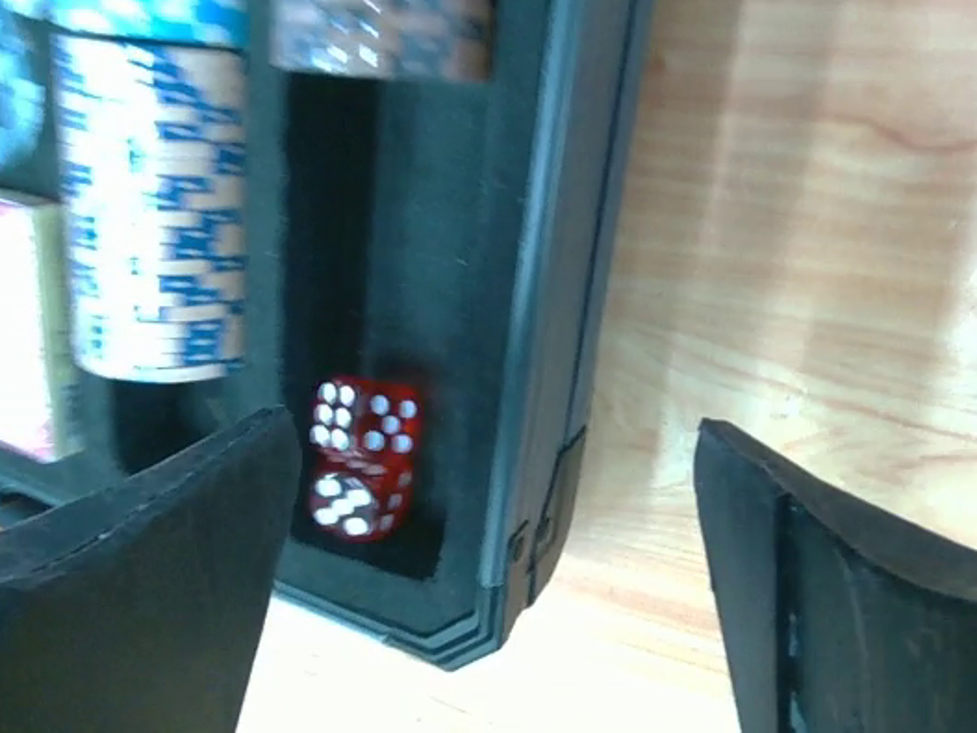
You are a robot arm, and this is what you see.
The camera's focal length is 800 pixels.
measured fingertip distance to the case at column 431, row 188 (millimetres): 53
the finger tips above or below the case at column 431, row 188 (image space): below
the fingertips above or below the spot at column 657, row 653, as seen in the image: above
